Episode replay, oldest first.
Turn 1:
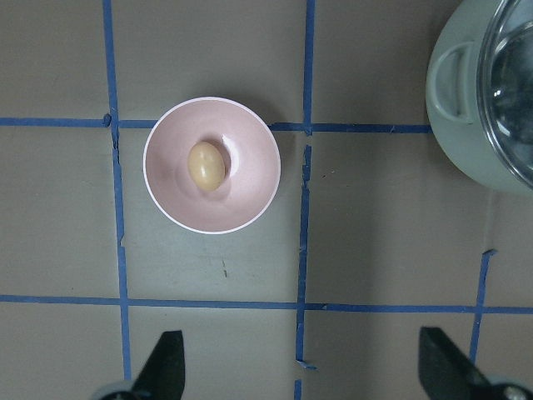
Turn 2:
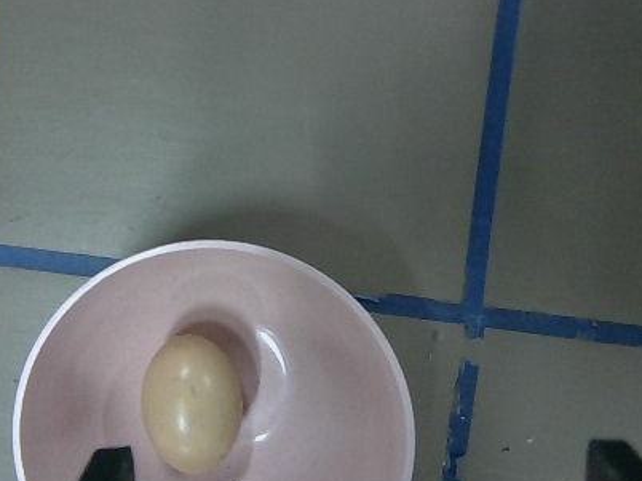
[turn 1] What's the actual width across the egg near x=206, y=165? A gripper closing on the egg near x=206, y=165 needs an opening of about 4.3 centimeters.
